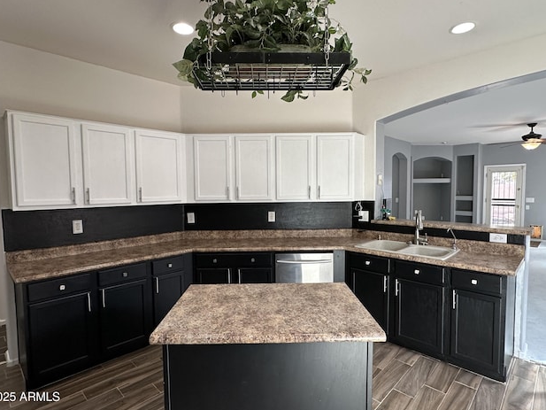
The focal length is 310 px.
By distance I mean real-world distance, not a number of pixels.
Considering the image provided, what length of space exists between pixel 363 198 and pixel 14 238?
357 cm

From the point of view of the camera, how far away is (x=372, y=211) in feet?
12.3

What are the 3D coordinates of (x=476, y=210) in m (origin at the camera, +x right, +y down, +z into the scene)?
(5.89, 0.15, 8.90)

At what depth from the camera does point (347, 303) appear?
1674 mm

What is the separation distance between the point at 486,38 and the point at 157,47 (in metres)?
2.83

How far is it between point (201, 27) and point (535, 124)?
711 cm

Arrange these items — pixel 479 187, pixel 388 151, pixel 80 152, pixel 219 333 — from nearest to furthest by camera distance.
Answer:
pixel 219 333, pixel 80 152, pixel 388 151, pixel 479 187

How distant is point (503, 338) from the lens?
2370mm

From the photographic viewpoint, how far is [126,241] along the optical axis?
335 centimetres

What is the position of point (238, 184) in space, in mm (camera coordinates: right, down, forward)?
(-399, -235, 3548)

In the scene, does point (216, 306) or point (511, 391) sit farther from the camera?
point (511, 391)

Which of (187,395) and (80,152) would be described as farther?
(80,152)

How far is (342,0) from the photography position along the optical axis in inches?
81.1

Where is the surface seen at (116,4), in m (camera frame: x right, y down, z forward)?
(-1.07, -1.37, 2.09)

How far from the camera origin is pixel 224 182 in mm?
3551

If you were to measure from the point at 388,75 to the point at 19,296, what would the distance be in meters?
4.09

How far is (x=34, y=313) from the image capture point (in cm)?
229

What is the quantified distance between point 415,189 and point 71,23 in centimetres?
985

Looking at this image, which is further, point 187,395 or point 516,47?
point 516,47

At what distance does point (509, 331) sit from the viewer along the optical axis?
251cm

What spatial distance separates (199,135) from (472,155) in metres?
8.45

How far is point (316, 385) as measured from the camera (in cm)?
138

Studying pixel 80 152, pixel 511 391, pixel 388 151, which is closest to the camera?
pixel 511 391
